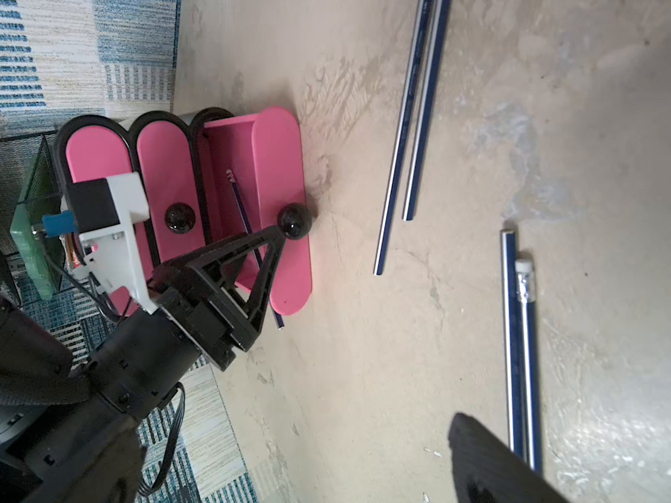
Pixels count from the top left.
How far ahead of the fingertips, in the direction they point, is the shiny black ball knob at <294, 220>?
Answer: about 208 millimeters
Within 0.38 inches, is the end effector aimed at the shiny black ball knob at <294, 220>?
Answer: no
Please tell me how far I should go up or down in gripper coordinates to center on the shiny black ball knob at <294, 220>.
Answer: 24 millimeters down
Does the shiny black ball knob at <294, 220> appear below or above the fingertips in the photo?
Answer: above
